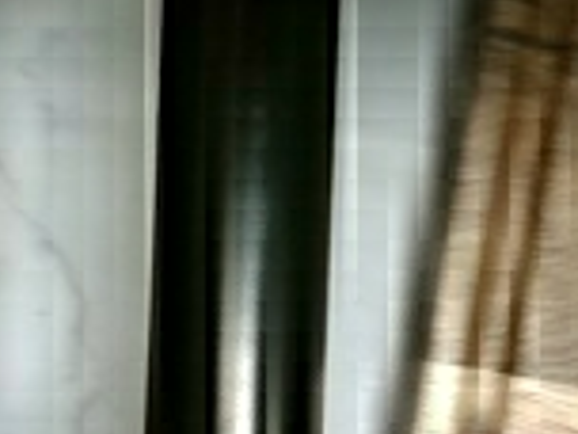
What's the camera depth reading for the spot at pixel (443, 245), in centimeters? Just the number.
20.7
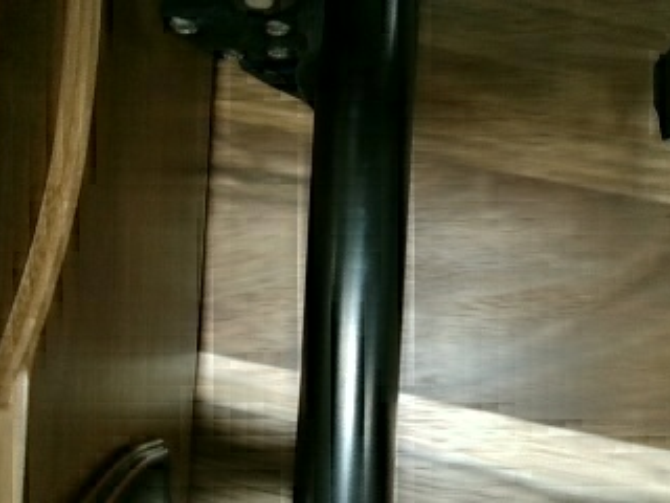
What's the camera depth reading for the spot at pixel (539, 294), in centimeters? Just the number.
19.6
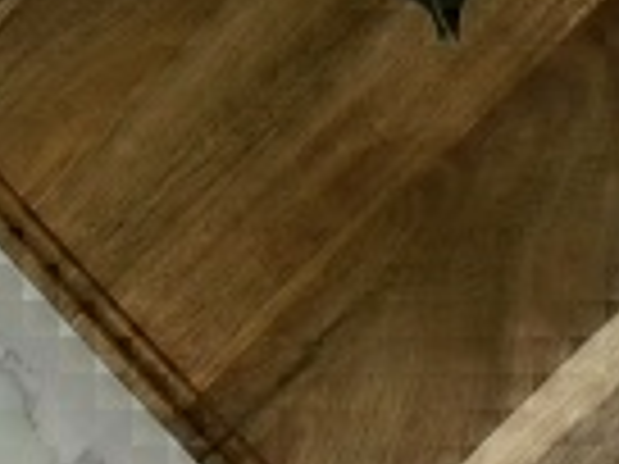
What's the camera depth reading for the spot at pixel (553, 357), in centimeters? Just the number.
42.4
